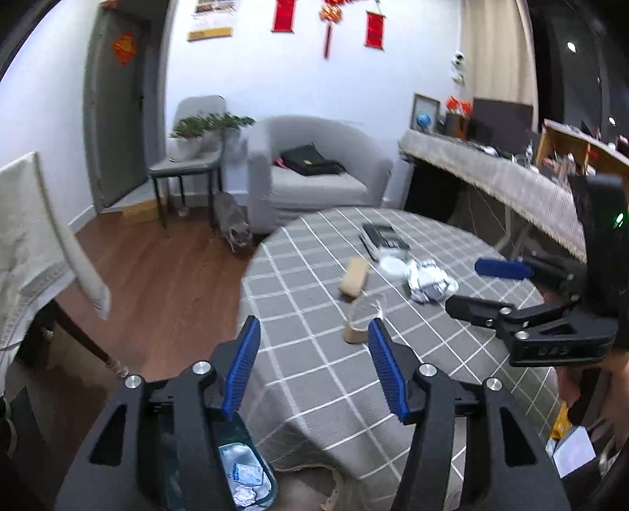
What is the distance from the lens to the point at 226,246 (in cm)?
124.8

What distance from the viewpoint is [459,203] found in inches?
60.85

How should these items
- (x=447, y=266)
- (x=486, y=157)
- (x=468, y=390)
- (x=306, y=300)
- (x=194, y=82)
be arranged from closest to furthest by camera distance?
(x=468, y=390) < (x=306, y=300) < (x=447, y=266) < (x=486, y=157) < (x=194, y=82)

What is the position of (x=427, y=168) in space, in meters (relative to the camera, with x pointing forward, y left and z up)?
(1.421, -0.780, 0.624)

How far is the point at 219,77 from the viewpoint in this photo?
115.9 cm

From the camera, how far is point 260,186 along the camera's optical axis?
1031 mm

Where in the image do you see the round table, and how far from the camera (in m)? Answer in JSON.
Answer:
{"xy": [314, 397], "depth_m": 0.162}

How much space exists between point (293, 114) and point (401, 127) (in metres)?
0.795

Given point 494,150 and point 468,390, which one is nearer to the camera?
point 468,390

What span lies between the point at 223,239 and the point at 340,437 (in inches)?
51.20

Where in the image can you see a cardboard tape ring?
(360, 328)

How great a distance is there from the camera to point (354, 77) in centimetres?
127.2

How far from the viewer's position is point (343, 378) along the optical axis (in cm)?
17.8

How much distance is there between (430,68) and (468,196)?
103.4cm

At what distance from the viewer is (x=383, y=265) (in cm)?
30.0

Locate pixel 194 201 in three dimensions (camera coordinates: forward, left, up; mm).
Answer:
(1614, 881, 441)

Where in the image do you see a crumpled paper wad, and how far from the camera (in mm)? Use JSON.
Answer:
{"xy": [430, 281], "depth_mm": 248}

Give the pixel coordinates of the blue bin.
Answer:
(245, 477)

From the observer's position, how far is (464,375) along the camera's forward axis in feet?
0.584

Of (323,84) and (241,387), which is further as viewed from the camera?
(323,84)

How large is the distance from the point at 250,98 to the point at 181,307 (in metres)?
1.328
